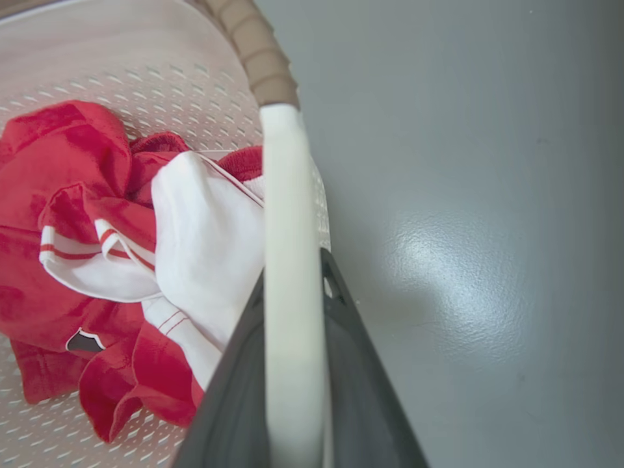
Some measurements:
<question>how far away is the point at (186,382) from the camera in this shot
Options: 273 mm | 165 mm</question>
<answer>165 mm</answer>
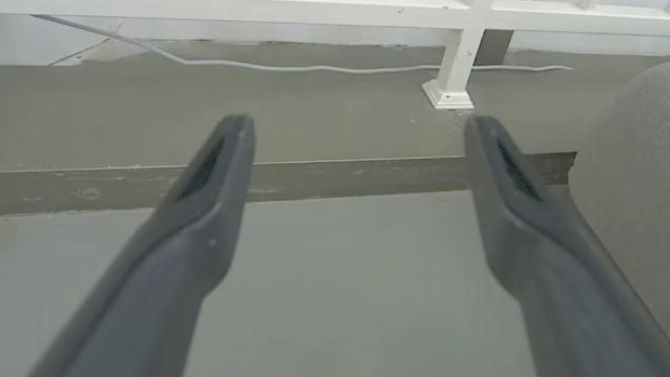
<question>how far away is the point at (198,134) from the camera in this shot
Options: 1331 mm | 2400 mm | 4328 mm | 738 mm</question>
<answer>738 mm</answer>
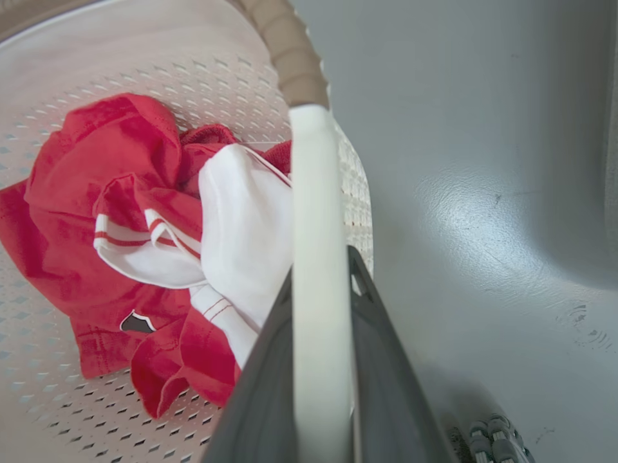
<question>how far away is the point at (91,294) from the camera in this shot
Options: 96 mm | 199 mm | 861 mm | 414 mm</question>
<answer>199 mm</answer>
